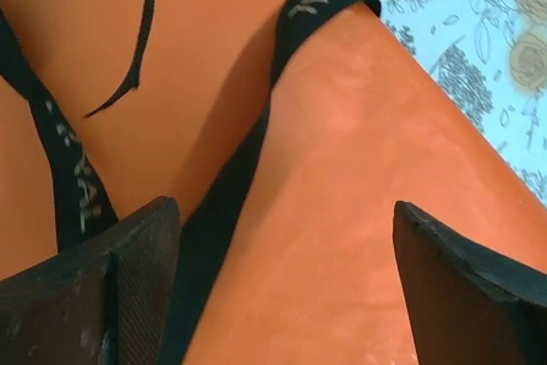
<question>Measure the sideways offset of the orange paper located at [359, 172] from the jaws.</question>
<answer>Right: 31 mm</answer>
